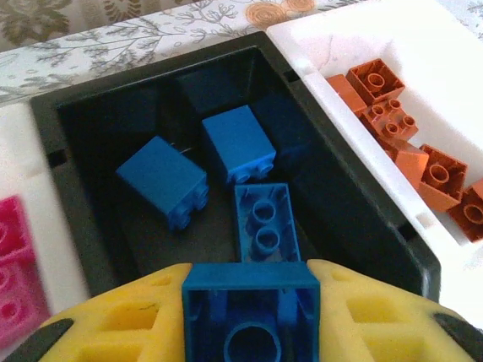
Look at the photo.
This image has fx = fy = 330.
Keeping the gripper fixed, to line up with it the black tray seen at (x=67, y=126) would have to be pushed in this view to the right.
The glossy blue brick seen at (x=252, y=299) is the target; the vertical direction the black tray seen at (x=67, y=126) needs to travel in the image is down.
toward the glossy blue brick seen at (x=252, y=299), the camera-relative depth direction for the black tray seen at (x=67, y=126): closer
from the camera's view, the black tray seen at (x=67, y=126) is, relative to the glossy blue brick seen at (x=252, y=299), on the left.
